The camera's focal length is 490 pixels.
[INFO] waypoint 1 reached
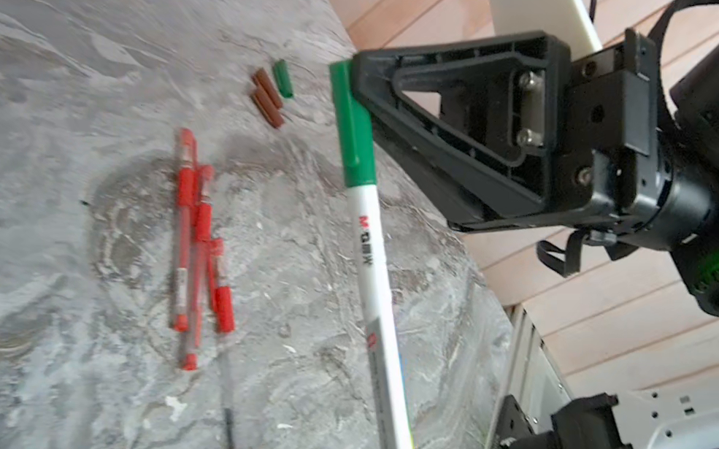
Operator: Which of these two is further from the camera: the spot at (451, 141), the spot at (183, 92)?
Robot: the spot at (183, 92)
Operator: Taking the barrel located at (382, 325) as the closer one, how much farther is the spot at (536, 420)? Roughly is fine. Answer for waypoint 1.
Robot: 52 cm
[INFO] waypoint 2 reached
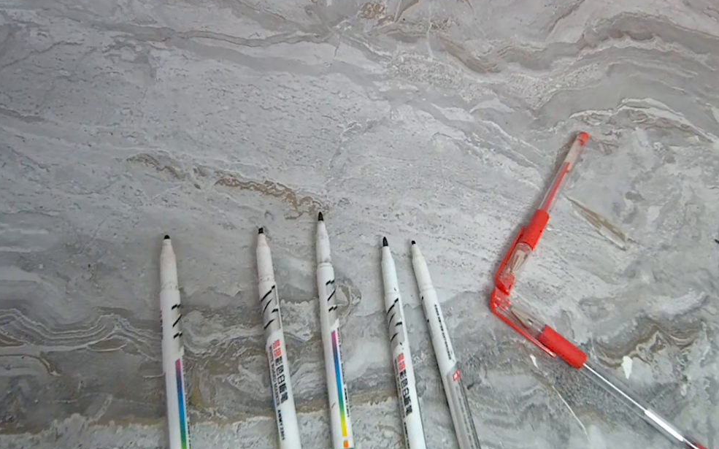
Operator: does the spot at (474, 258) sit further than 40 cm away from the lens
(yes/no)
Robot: no
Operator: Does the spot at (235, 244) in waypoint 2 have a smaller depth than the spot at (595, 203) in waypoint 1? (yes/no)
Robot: no
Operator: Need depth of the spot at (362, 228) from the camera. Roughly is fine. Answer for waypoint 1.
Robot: 16 cm
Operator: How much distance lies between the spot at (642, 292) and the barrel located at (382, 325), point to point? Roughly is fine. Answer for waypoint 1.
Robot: 74 cm
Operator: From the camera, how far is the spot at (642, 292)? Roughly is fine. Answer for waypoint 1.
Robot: 75 cm
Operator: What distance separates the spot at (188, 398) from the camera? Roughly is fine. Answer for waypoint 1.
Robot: 31 cm
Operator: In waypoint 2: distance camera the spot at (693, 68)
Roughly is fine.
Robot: 43 cm
